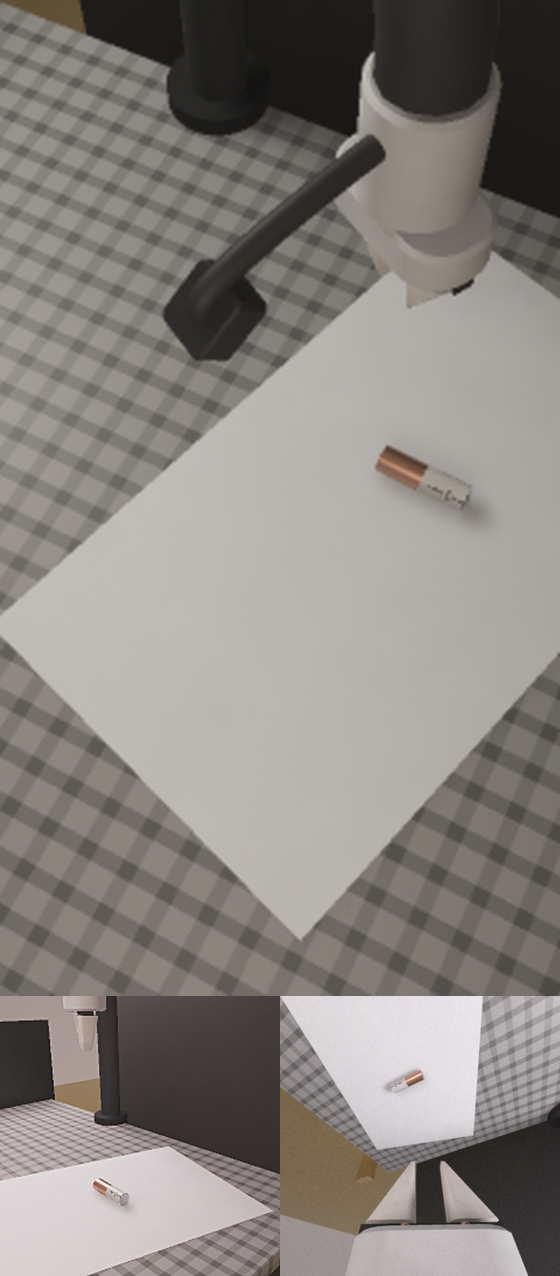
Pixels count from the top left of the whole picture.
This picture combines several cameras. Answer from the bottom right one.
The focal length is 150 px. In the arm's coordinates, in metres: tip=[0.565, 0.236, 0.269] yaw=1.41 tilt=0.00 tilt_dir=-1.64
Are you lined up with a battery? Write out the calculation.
Battery: pixel (407, 1081)
Going straight down, the gripper lands at: (421, 1068)
Error right in the picture ≈ -0.029 m
Error up in the picture ≈ -0.018 m
Picture right, in the arm's axes = (cos(yaw), sin(yaw)) = (cos(1.41), sin(1.41)) = (0.160, 0.987)
Picture up, in the arm's axes = (-sin(yaw), cos(yaw)) = (-0.987, 0.160)
Move = error right × picture right + error up × picture up = -0.029 × (0.160, 0.987) + (-0.018) × (-0.987, 0.160) = (0.013, -0.032) m
Target = tip + move = (0.565, 0.236) + (0.013, -0.032) = (0.578, 0.204) m
Distance to move = √(0.013² + (-0.032)²) = 0.035 m
Lined up (within 0.02 m)? 0.035 ≥ 0.02, so no
